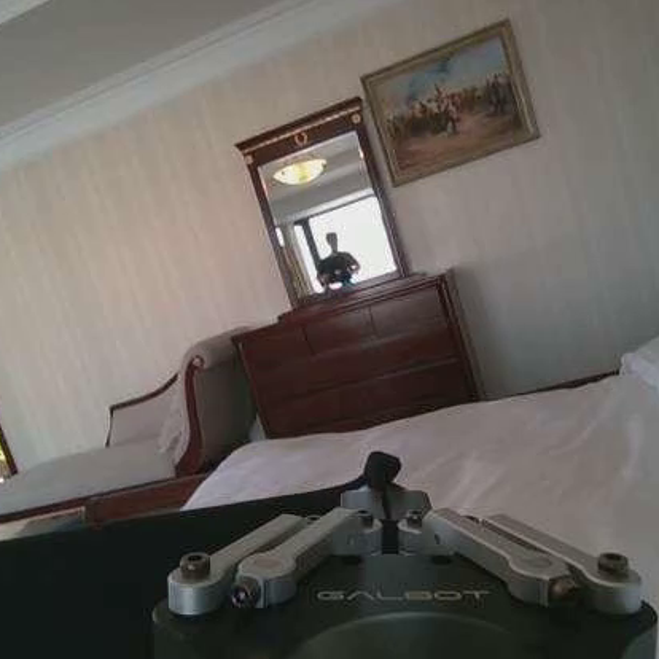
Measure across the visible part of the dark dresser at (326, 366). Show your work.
Actual span ≈ 112.1 cm
Opposite edges: (250, 385), (462, 333)
Span in the image = sqrt((462 - 250)^2 + (385 - 333)^2) = 218 px
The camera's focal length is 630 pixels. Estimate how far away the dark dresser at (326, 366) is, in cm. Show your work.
Distance from the camera = focal length * actual span / span in the image = 630 * 112.1 / 218 = 324.0 cm
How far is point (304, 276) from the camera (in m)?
3.542
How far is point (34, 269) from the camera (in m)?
3.966
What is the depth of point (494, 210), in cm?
327.9
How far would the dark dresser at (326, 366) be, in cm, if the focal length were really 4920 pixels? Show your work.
Distance from the camera = focal length * actual span / span in the image = 4920 * 112.1 / 218 = 2530.0 cm
